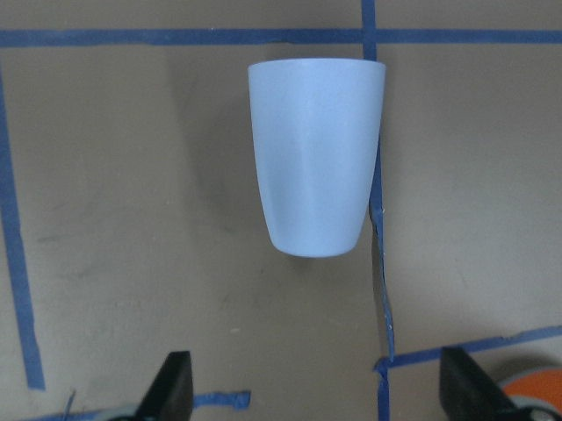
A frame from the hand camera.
Report the point-to-point distance between the surface at <421, 89> and the surface at <131, 357>. Report lengths in cm. Return JSON.
Answer:
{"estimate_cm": 27.6}
Report the point-to-point distance between the surface at <22, 298> and the surface at <184, 142>. Report lengths in cm. Return JSON.
Answer:
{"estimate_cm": 14.1}
Report the point-to-point distance between the surface at <177, 76> and the surface at <474, 321>. Report lengths in cm. Return JSON.
Answer:
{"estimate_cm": 28.6}
What's the z-distance of the surface at <131, 357> from the camera (cm)? Return JSON.
Answer:
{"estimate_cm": 26.9}
